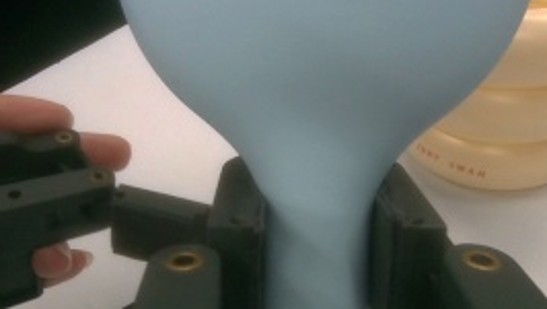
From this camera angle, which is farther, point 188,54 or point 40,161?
point 40,161

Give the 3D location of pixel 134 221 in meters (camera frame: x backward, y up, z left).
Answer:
(-0.127, -0.019, 0.040)

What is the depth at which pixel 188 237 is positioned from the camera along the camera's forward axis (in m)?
0.123

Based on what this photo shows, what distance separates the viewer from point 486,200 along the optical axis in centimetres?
23.5

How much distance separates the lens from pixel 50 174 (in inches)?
5.36

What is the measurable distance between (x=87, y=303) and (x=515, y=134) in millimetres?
225

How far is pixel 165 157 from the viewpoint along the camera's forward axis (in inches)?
11.98

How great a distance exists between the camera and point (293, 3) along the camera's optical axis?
0.067 metres

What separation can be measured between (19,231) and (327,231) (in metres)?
0.083

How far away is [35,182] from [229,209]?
8.0cm

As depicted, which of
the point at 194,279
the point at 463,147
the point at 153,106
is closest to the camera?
the point at 194,279

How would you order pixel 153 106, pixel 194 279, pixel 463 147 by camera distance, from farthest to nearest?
pixel 153 106
pixel 463 147
pixel 194 279

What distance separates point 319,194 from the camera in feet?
0.263

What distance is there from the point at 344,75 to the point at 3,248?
9.7 cm

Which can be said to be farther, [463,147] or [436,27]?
[463,147]

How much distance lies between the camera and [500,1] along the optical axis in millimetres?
71

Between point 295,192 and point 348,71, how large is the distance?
24 millimetres

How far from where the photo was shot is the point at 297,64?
0.072 meters

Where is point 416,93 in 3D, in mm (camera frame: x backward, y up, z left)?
(-75, 10, -24)

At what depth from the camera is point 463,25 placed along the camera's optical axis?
71mm

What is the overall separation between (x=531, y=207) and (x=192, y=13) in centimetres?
21.9

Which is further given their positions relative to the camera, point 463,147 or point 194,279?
point 463,147

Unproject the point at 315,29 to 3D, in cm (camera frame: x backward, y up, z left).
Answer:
(-6.9, 1.9, -0.6)
